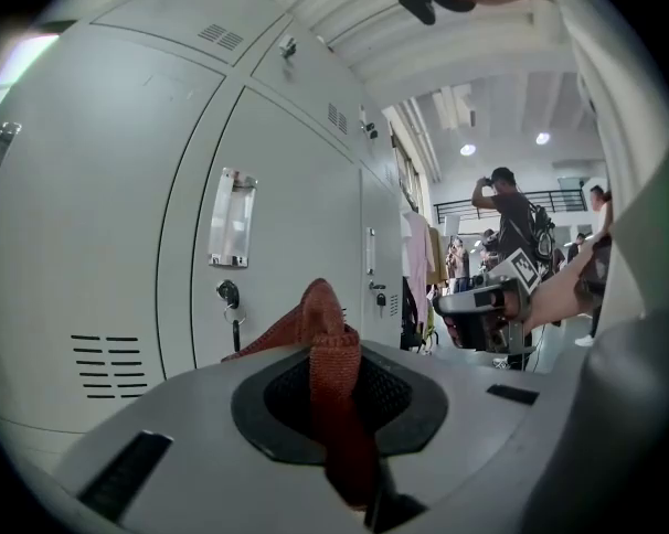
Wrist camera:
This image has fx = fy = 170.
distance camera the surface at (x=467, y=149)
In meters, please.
3.366 m.
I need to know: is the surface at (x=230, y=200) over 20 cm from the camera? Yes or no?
No.
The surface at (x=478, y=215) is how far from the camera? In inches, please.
159.6 in.
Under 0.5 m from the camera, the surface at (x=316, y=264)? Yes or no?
Yes.
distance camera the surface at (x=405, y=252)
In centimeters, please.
110.5 cm.
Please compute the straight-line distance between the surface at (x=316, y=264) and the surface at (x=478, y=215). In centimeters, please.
603.1 cm.
